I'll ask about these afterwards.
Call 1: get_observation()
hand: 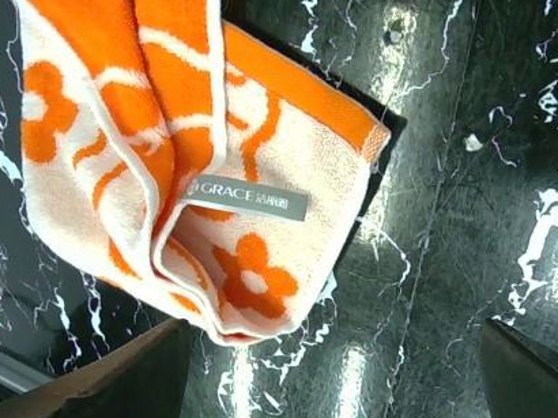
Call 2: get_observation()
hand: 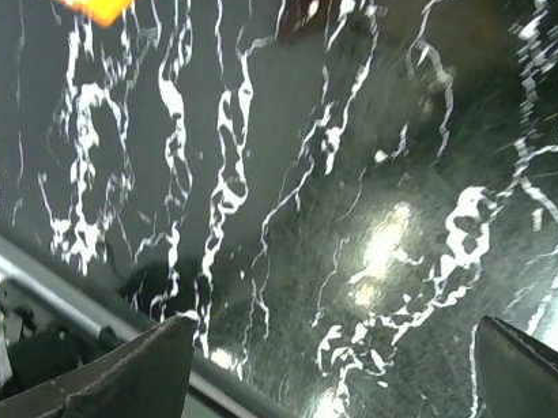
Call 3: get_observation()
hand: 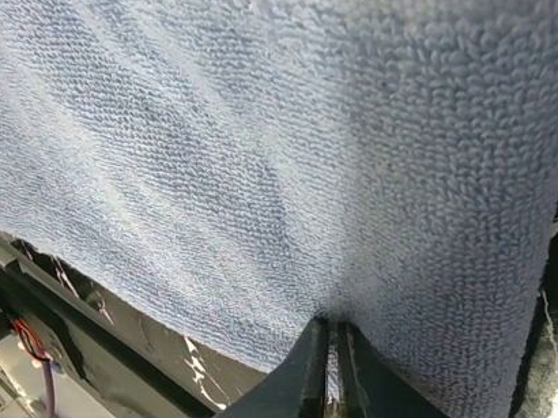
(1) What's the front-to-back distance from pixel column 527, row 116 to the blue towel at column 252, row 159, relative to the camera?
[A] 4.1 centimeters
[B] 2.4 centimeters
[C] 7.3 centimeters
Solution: [A] 4.1 centimeters
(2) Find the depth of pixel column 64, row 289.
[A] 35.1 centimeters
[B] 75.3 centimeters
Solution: [A] 35.1 centimeters
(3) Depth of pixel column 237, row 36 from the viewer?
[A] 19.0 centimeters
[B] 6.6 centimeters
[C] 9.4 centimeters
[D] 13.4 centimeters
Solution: [C] 9.4 centimeters
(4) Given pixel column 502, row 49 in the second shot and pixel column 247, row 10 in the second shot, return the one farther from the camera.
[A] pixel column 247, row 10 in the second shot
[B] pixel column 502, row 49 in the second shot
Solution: [A] pixel column 247, row 10 in the second shot
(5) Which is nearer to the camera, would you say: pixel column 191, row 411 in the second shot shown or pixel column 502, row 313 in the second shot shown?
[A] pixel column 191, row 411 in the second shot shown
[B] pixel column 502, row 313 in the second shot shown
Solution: [B] pixel column 502, row 313 in the second shot shown
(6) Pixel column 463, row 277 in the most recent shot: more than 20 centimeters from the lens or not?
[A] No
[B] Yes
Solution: [A] No
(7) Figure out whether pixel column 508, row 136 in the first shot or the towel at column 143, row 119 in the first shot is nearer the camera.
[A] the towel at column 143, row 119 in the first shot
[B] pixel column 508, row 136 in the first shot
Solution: [B] pixel column 508, row 136 in the first shot
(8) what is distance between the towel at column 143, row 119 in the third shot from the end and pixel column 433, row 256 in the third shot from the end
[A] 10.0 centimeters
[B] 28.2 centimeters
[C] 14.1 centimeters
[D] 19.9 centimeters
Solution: [C] 14.1 centimeters
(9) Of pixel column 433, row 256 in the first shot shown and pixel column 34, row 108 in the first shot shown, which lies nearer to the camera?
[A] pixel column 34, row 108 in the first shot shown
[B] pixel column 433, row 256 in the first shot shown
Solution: [B] pixel column 433, row 256 in the first shot shown
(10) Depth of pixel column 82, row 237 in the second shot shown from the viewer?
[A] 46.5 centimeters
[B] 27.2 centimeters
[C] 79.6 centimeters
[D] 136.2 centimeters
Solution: [A] 46.5 centimeters
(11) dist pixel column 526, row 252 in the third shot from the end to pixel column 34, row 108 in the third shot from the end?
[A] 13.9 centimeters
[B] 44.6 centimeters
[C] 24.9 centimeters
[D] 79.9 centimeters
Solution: [C] 24.9 centimeters
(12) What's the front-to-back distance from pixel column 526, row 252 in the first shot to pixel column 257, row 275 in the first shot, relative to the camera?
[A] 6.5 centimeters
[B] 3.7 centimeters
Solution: [A] 6.5 centimeters
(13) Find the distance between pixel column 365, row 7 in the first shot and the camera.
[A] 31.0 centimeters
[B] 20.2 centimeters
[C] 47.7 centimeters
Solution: [B] 20.2 centimeters
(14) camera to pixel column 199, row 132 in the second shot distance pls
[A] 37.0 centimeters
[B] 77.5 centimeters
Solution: [A] 37.0 centimeters
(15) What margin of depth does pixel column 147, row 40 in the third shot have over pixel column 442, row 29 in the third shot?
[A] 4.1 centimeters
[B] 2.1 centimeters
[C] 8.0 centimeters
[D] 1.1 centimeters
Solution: [A] 4.1 centimeters
